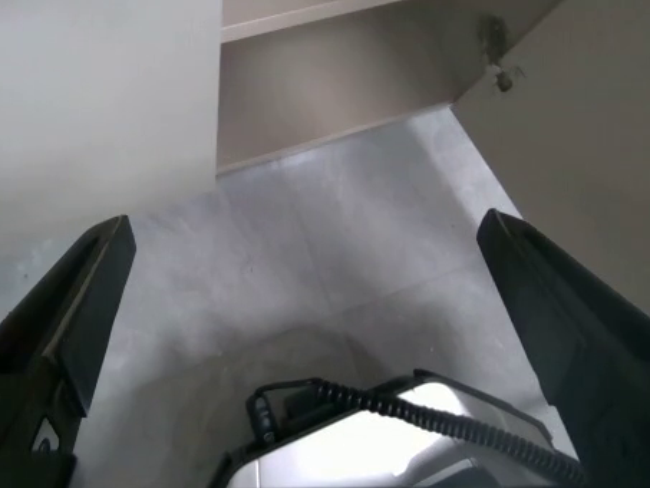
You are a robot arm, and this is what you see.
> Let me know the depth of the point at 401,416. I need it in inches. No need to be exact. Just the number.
19
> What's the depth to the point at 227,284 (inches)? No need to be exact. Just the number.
27
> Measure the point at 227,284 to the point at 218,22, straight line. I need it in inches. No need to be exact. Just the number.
18
